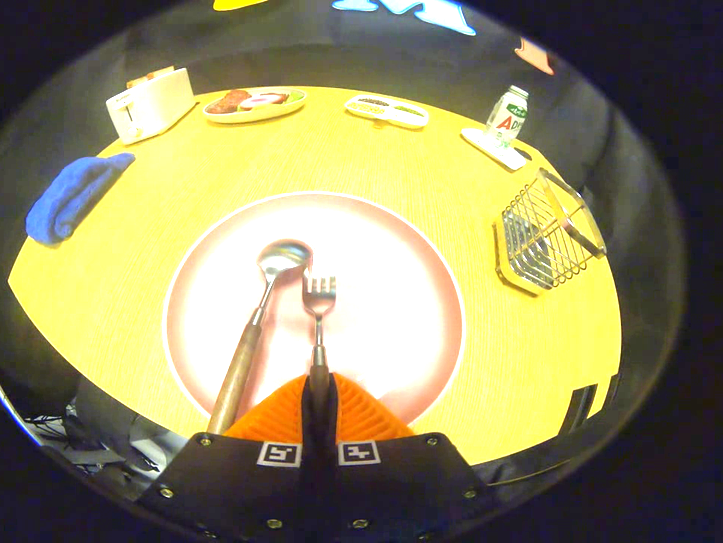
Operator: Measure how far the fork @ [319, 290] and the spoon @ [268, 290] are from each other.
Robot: approximately 35 mm
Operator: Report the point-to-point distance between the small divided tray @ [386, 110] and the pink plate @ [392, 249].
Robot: approximately 373 mm
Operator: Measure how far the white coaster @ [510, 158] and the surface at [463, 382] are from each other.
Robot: approximately 512 mm
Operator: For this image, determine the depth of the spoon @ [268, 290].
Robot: approximately 147 mm
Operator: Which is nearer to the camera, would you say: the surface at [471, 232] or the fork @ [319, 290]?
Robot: the fork @ [319, 290]
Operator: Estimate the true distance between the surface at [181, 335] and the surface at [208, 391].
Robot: approximately 44 mm
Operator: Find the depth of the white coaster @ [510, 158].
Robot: approximately 395 mm
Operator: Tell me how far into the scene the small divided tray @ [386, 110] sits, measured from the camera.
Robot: approximately 362 mm
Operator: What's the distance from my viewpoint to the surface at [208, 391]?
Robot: approximately 105 mm
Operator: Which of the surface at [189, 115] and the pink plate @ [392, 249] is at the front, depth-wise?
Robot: the pink plate @ [392, 249]
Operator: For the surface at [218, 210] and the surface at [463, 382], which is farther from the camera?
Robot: the surface at [218, 210]
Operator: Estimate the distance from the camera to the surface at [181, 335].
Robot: approximately 116 mm
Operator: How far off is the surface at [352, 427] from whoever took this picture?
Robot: approximately 81 mm
